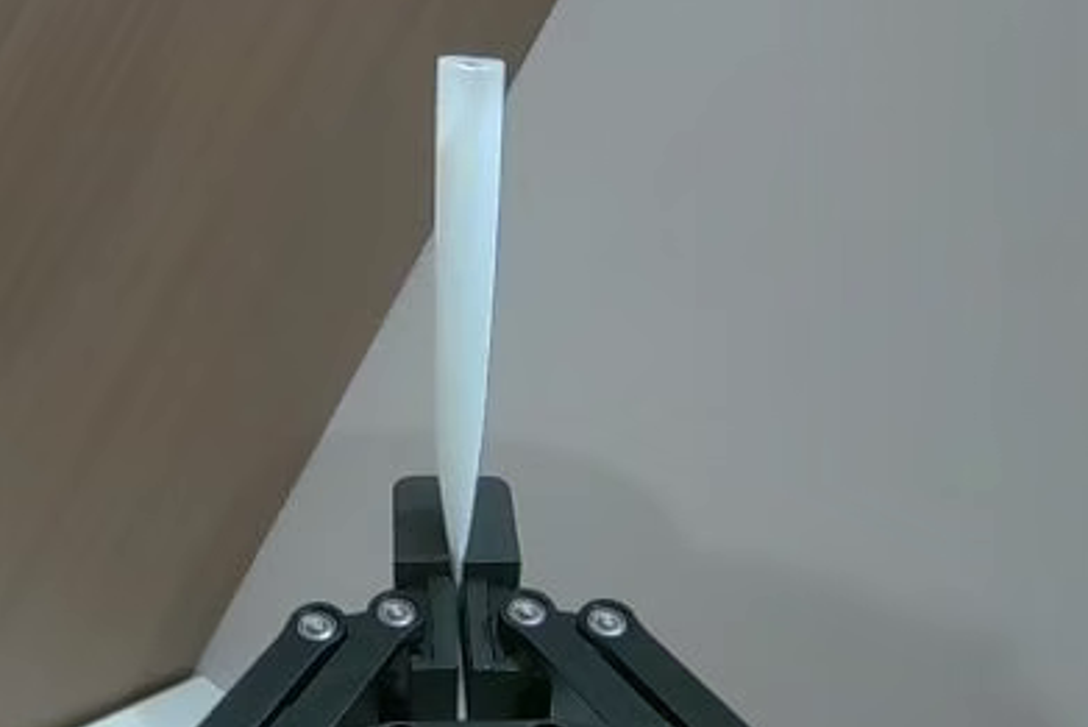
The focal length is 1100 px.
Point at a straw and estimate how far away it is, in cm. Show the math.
Location: (466, 293)
Edge pixels: (460, 566), (471, 57)
Apparent span = √((471 − 460)² + (566 − 57)²) = 509 px
Actual span ≈ 7.3 cm
Distance from the camera = focal length × actual span / apparent span = 1100 × 7.3 / 509 = 15.8 cm
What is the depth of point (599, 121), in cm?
70.0
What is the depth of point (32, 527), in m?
0.464
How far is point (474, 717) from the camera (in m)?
0.154
